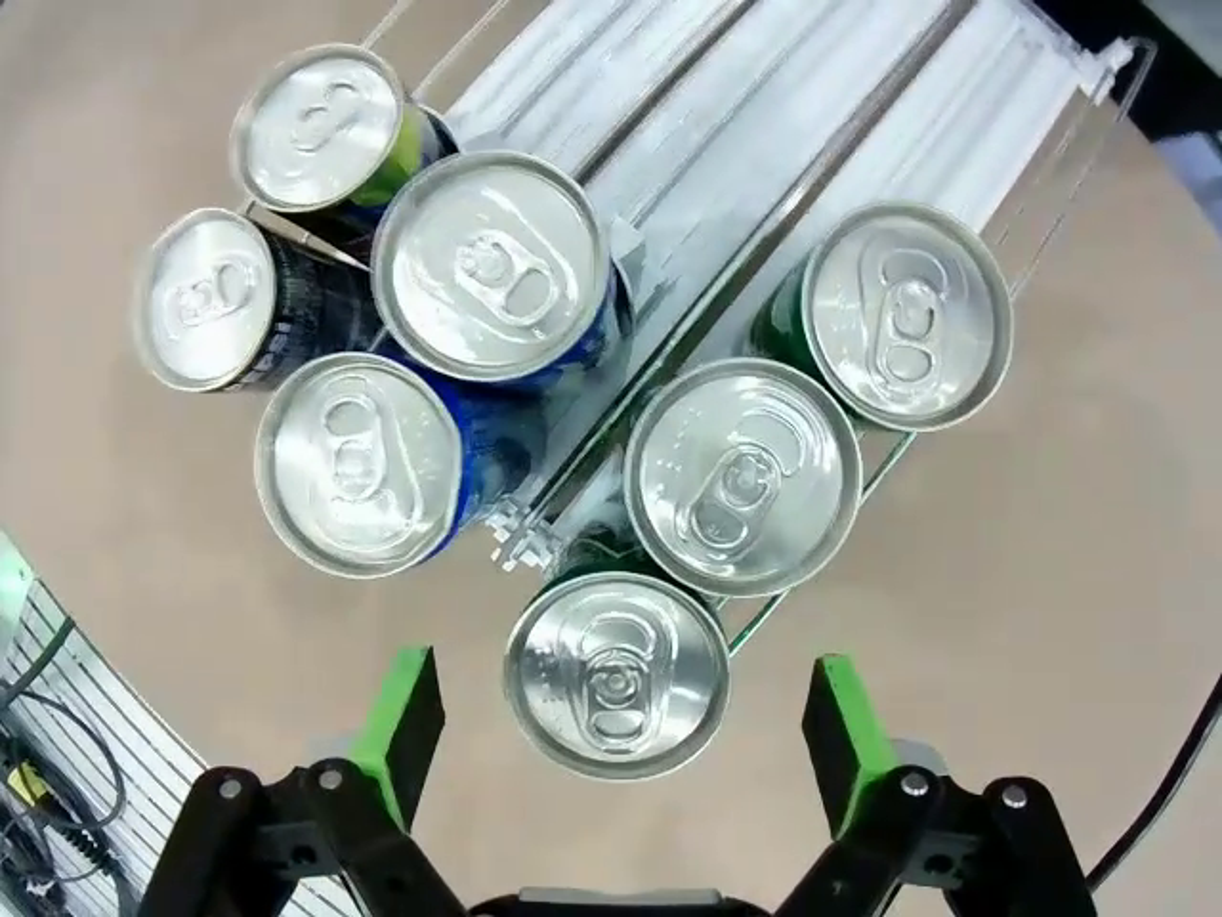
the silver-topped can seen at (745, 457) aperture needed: 5.2 cm
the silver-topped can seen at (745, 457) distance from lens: 14.4 cm
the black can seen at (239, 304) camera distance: 16.1 cm
